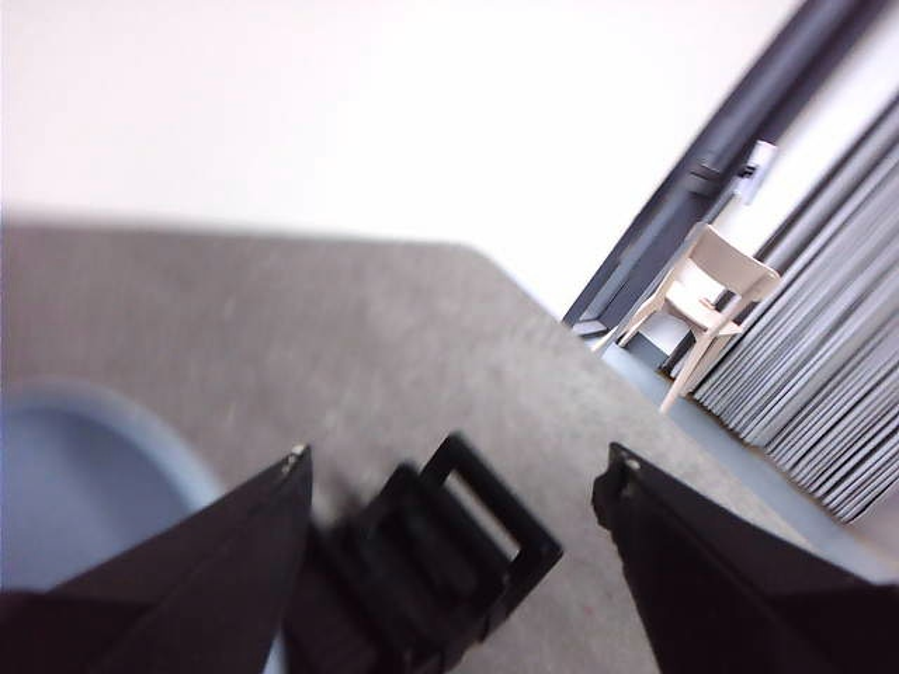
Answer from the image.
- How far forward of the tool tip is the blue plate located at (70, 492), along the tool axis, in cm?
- 8 cm.
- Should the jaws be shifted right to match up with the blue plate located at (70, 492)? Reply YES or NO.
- NO.
